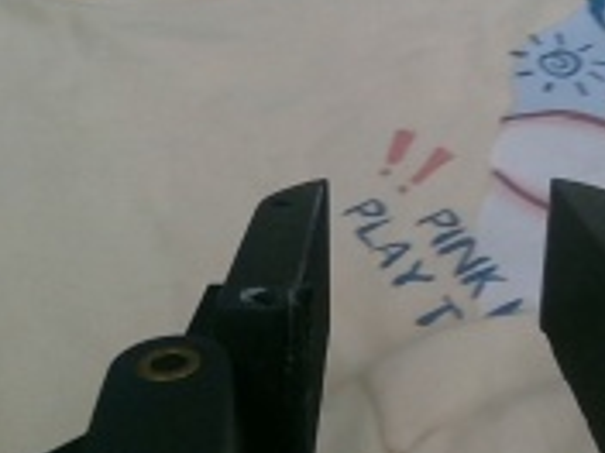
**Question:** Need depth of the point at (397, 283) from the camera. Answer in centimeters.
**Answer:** 19.4

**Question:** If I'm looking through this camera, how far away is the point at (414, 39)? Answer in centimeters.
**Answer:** 25.0

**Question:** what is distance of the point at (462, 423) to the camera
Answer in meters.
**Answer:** 0.172

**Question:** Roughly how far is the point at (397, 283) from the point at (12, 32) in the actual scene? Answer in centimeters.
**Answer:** 15.6

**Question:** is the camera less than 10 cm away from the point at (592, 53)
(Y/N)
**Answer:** N

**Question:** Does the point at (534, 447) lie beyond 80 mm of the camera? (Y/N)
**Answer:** Y

